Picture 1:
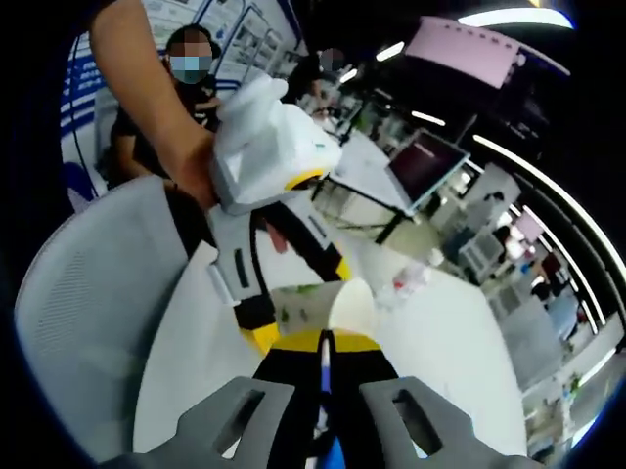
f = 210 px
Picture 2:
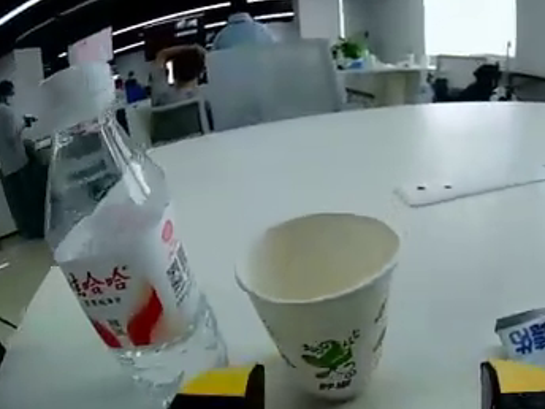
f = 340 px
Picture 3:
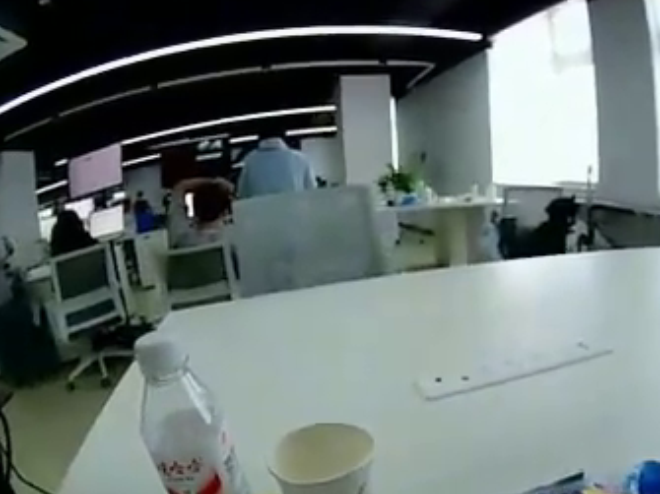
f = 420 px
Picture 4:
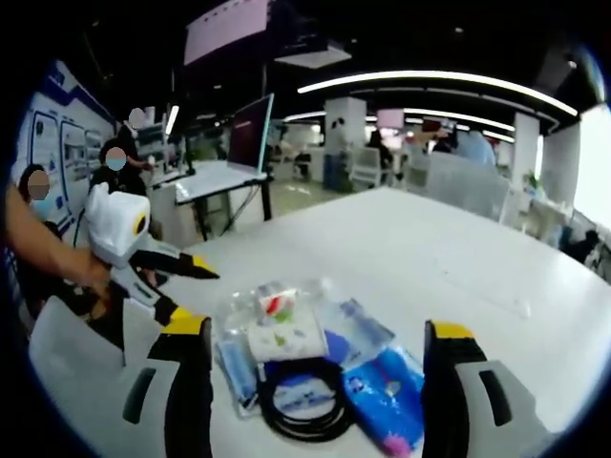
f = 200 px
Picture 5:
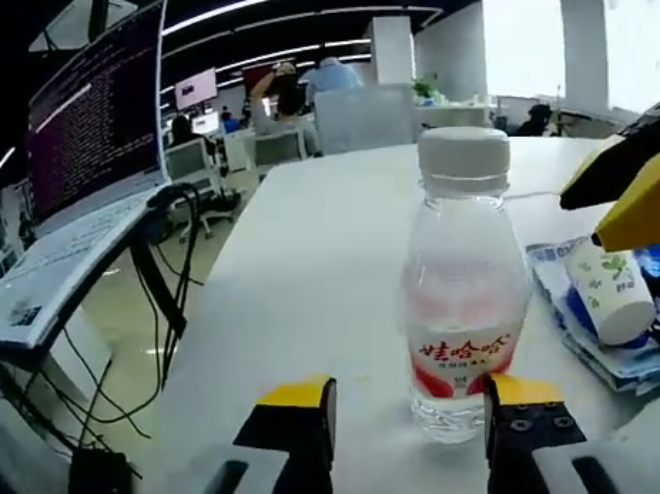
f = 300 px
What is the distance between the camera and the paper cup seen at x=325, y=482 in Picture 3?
22.4 cm
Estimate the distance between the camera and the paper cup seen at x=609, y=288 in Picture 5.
14.4 cm
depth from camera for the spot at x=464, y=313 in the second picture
18.6 cm
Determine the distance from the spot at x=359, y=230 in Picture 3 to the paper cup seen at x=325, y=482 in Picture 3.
110.5 cm
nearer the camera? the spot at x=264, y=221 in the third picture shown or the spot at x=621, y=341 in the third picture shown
the spot at x=621, y=341 in the third picture shown
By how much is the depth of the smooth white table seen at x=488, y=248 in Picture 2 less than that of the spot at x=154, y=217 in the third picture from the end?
515.3 cm
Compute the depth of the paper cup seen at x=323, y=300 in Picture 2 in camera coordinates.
11.7 cm
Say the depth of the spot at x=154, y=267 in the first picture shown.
22.2 cm
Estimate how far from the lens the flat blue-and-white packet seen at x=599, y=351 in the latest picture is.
15.2 cm
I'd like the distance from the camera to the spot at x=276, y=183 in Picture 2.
46.0 cm
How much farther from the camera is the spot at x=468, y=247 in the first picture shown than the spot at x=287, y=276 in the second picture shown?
219.4 cm
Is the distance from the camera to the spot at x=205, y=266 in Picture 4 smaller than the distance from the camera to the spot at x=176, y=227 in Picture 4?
yes
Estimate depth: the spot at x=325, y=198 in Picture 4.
334.6 cm
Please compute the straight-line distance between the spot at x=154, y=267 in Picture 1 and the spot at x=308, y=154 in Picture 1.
27.6 cm
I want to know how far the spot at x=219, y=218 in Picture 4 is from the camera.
205.4 cm
